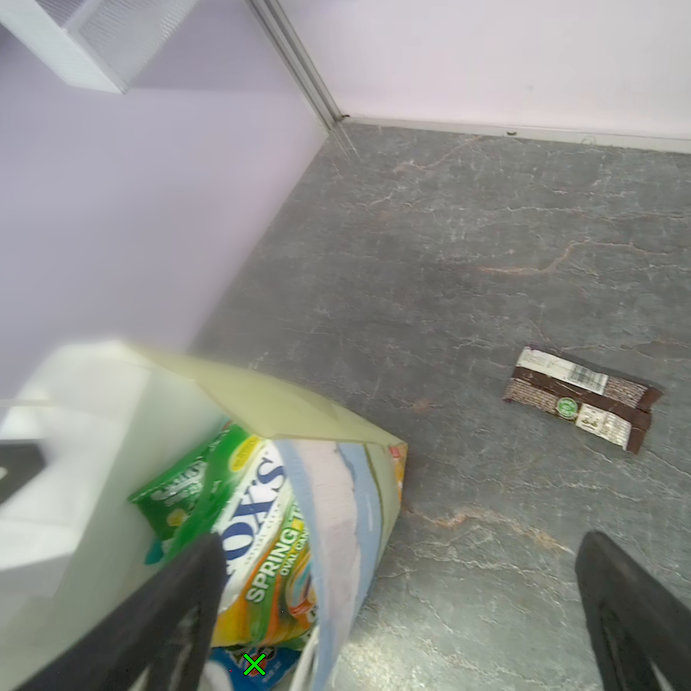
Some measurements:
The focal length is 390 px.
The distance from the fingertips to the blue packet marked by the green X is 10.2 inches.
